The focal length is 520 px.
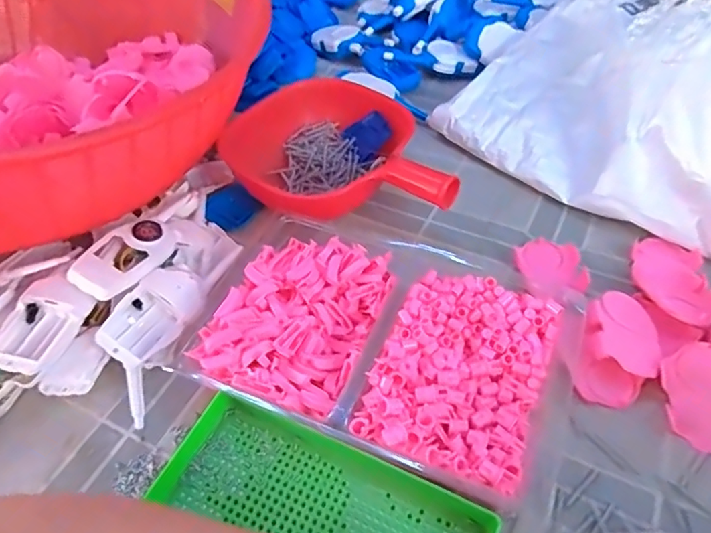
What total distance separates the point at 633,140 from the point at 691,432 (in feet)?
0.982

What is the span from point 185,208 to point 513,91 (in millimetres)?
444

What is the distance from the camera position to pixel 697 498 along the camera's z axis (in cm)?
40.5

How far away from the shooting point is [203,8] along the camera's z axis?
760 millimetres

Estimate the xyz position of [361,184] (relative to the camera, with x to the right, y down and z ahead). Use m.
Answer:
(0.006, -0.088, 0.558)

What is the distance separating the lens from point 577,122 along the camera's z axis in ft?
2.054

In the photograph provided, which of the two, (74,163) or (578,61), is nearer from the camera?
(74,163)

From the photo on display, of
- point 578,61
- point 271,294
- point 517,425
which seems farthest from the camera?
point 578,61

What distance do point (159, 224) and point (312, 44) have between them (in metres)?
0.480

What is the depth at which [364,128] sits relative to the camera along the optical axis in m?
0.666

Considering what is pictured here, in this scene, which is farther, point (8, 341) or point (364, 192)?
point (364, 192)

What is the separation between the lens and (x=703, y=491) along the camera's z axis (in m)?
0.407

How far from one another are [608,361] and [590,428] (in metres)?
0.063

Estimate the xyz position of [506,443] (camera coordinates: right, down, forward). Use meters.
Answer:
(0.120, 0.141, 0.415)

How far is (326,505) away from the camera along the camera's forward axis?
407mm

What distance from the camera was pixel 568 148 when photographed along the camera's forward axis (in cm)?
61.6

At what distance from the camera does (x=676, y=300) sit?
19.49 inches

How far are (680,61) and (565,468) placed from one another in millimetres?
415

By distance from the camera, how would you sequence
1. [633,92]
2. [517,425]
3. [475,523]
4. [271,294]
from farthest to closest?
[633,92], [271,294], [517,425], [475,523]

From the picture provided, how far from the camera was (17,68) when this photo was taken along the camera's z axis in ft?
2.023

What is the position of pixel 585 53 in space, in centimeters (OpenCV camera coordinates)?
(29.6, -27.3, 66.9)

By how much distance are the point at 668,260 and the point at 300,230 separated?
0.398m

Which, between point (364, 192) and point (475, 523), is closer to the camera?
point (475, 523)
